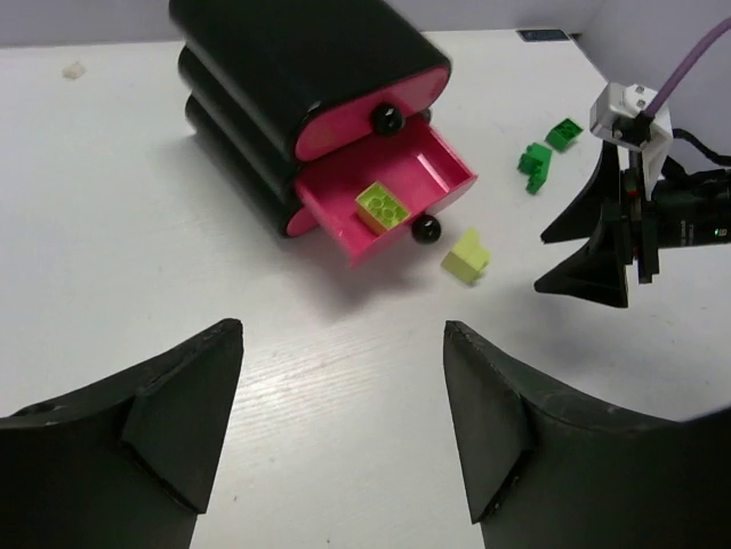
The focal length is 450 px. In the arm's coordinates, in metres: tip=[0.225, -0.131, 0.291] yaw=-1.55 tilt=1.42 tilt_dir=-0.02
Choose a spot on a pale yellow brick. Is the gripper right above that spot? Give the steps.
Pale yellow brick: at (466, 254)
Going straight down, the gripper lands at: (278, 458)
Gap right in the picture ≈ 0.184 m
Gap up in the picture ≈ 0.213 m
Picture right, in the arm's axes = (cos(yaw), sin(yaw)) = (cos(-1.55), sin(-1.55)) = (0.021, -1.000)
Picture up, in the arm's axes = (-sin(yaw), cos(yaw)) = (1.000, 0.021)
Move = gap right × picture right + gap up × picture up = 0.184 × (0.021, -1.000) + 0.213 × (1.000, 0.021) = (0.217, -0.180) m
Goal = tip + move = (0.225, -0.131) + (0.217, -0.180) = (0.442, -0.311) m
Distance to move = √(0.217² + (-0.180)²) = 0.282 m
Lined up (within 0.02 m)? 0.282 ≥ 0.02, so no
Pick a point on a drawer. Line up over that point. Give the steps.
Drawer: at (345, 228)
Going straight down, the gripper lands at: (278, 458)
Gap right in the picture ≈ 0.041 m
Gap up in the picture ≈ 0.200 m
Picture right, in the arm's axes = (cos(yaw), sin(yaw)) = (cos(-1.55), sin(-1.55)) = (0.021, -1.000)
Picture up, in the arm's axes = (-sin(yaw), cos(yaw)) = (1.000, 0.021)
Move = gap right × picture right + gap up × picture up = 0.041 × (0.021, -1.000) + 0.200 × (1.000, 0.021) = (0.201, -0.037) m
Goal = tip + move = (0.225, -0.131) + (0.201, -0.037) = (0.426, -0.168) m
Distance to move = √(0.201² + (-0.037)²) = 0.204 m
Lined up before moving (within 0.02 m)? 0.204 ≥ 0.02, so no
